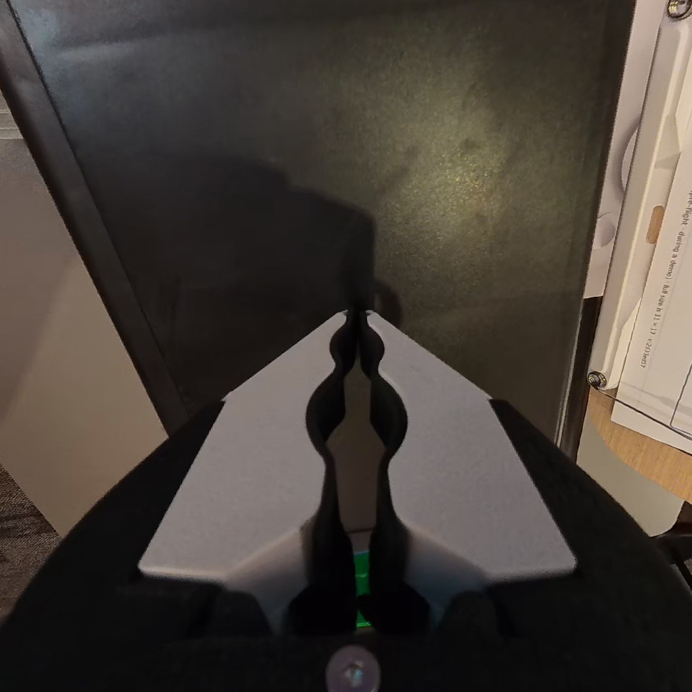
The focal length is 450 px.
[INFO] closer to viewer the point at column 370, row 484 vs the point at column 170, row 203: The point at column 170, row 203.
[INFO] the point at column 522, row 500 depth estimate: 7.2 cm.
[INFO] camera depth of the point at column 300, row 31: 11.3 cm.
